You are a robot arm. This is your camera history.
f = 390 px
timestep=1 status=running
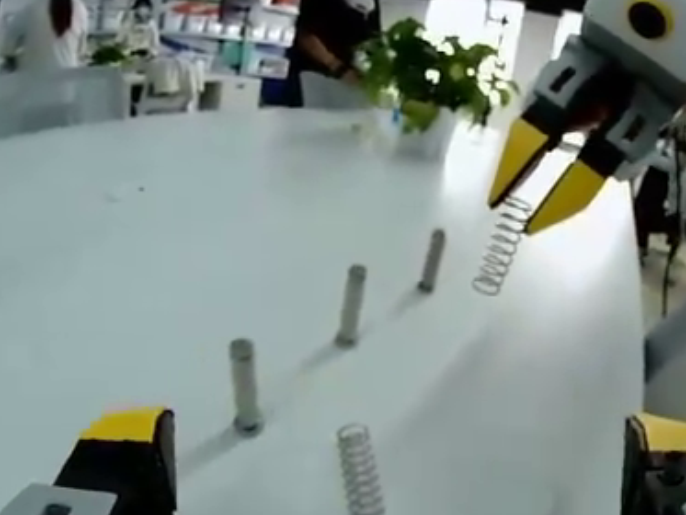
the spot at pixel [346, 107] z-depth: 144.3 centimeters.
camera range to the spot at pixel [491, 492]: 16.7 centimeters.
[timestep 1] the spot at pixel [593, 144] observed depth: 16.4 centimeters.
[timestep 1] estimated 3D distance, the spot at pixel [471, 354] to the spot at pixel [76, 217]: 43.7 centimeters.
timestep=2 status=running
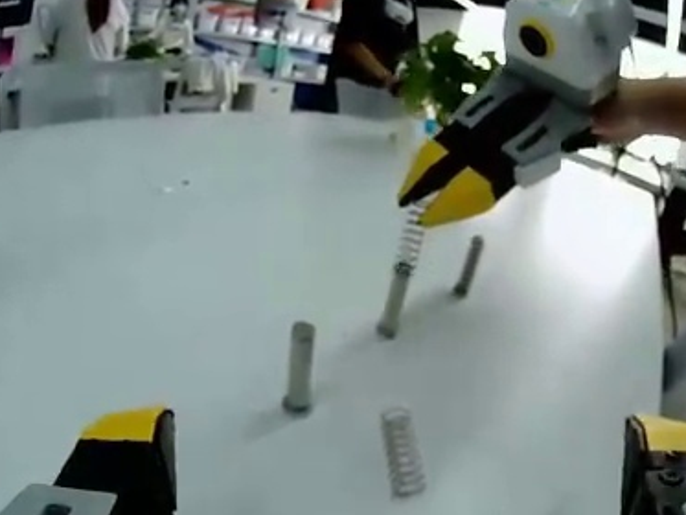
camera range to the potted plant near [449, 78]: 81.9 centimeters.
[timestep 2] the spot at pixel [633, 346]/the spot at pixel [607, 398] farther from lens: The spot at pixel [633, 346].
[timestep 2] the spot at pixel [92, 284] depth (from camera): 27.4 centimeters.
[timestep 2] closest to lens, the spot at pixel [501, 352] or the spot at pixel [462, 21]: The spot at pixel [501, 352].
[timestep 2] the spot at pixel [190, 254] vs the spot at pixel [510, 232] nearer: The spot at pixel [190, 254].
